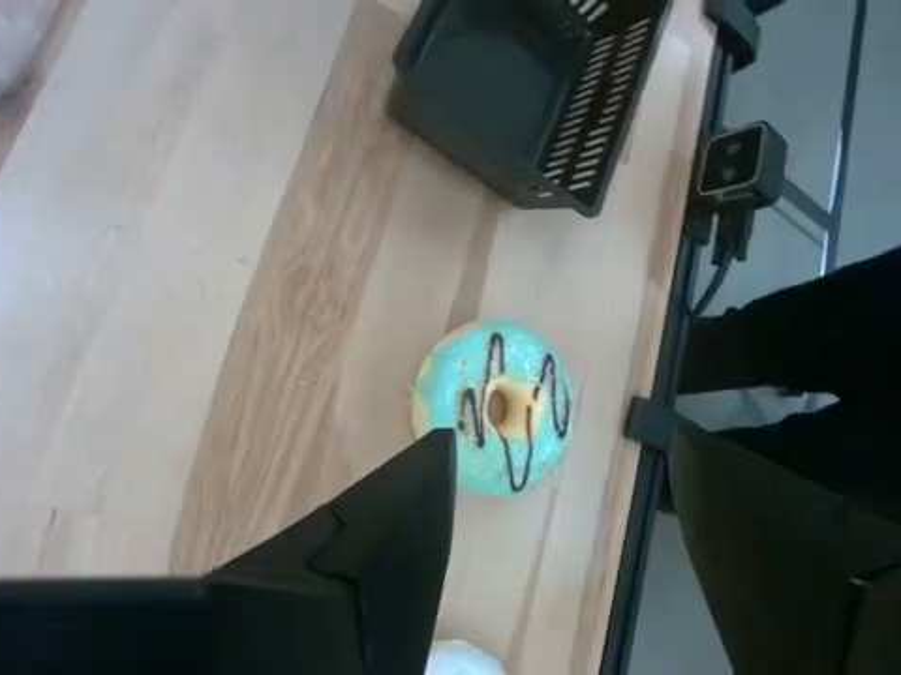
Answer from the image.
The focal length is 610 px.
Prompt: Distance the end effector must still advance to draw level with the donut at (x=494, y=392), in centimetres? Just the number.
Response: 16.8

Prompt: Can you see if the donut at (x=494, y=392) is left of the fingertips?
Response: yes

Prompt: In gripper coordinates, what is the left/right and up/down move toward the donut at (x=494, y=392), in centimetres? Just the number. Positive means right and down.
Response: [-2.1, 6.6]

